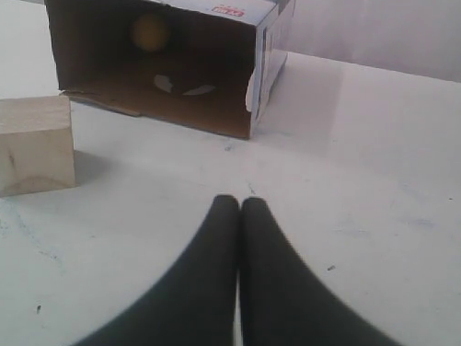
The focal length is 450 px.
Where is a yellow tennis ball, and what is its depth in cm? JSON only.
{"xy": [150, 30], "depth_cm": 64.4}
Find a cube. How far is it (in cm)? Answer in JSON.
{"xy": [29, 134], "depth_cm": 36.5}
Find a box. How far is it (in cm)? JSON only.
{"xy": [209, 81], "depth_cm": 60.3}
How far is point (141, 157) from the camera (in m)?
0.449
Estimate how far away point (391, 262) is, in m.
0.360
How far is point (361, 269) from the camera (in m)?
0.351
